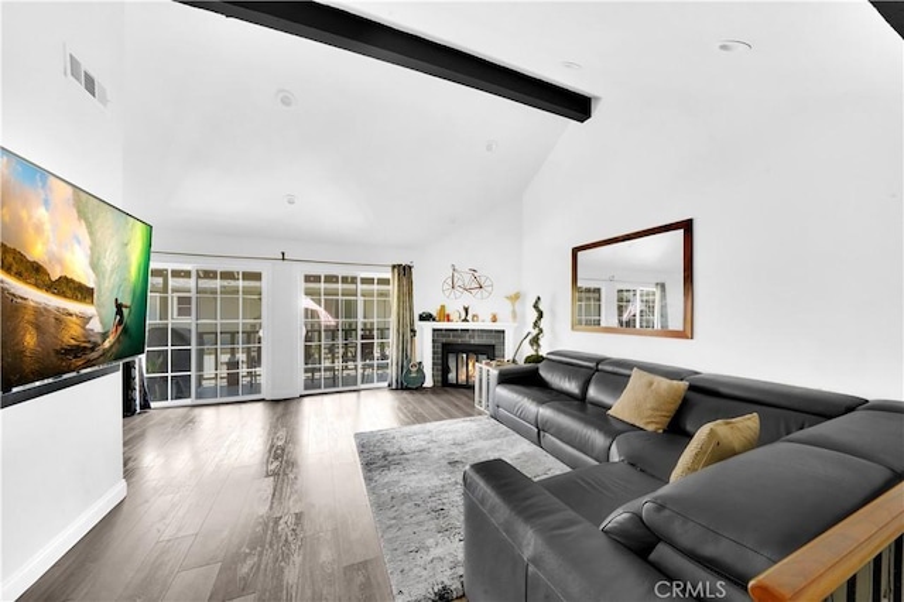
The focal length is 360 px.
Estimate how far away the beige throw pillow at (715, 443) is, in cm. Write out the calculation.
Opposite edges: (672, 470), (760, 432)
True size ~ 36.2 cm
Size in pixels = sqrt((760 - 672)**2 + (470 - 432)**2) = 96 px
Depth = focal length * true size / size in pixels = 360 * 36.2 / 96 = 135.8 cm
